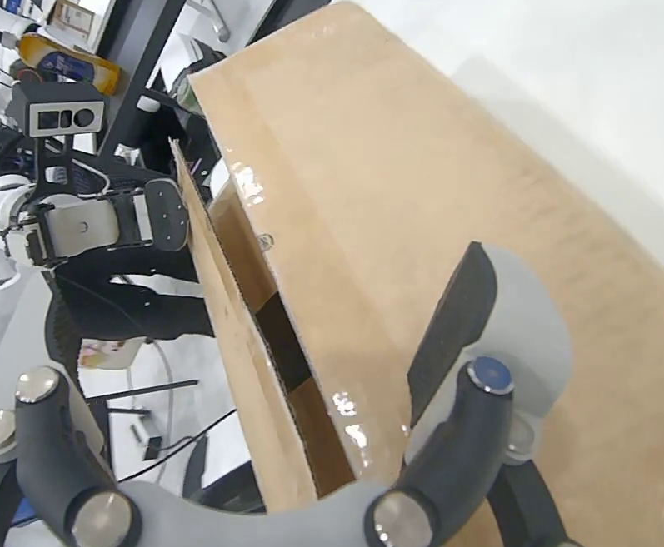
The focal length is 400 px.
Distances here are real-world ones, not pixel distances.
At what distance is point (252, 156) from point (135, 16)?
0.635 meters

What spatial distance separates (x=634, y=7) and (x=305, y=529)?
0.387 m

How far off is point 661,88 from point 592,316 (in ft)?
0.748

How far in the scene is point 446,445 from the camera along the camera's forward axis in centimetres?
7.2

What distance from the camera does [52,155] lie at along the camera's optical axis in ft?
0.960

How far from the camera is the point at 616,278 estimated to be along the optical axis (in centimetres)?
15.1

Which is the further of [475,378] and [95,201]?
[95,201]

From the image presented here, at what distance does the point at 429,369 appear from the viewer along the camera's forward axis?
0.318 feet

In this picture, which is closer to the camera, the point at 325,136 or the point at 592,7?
the point at 325,136

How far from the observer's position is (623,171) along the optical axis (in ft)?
0.950

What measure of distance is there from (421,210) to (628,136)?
0.201 meters

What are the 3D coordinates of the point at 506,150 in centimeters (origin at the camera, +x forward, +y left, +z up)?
(18.2, -7.6, 5.3)

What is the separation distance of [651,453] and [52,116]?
1.241ft

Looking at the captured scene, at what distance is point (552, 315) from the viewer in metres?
0.088

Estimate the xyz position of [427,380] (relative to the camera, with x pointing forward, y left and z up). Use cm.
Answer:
(9.6, -2.0, -2.4)

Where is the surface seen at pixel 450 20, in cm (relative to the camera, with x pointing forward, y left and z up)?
(38.5, -11.8, 24.6)

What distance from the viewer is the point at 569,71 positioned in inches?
12.34

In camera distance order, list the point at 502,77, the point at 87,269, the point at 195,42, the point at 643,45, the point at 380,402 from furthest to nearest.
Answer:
1. the point at 195,42
2. the point at 87,269
3. the point at 502,77
4. the point at 643,45
5. the point at 380,402

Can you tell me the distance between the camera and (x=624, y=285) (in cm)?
14.9

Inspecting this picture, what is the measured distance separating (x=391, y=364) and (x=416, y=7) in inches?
16.08

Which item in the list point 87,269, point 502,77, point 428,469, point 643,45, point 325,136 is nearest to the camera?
point 428,469

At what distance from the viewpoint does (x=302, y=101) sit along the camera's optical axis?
23.6cm

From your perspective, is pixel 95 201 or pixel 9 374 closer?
pixel 9 374
